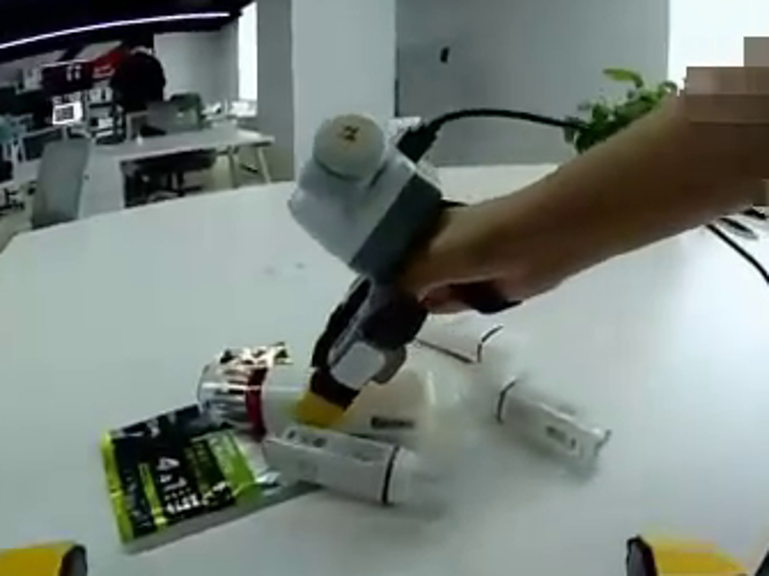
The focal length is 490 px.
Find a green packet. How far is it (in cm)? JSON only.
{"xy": [177, 466], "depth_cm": 30.6}
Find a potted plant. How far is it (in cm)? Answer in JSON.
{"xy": [602, 115], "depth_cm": 95.0}
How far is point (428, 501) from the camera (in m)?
0.288
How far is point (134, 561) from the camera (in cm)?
23.9
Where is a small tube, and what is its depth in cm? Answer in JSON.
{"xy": [373, 471], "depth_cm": 27.7}
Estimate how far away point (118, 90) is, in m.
3.531
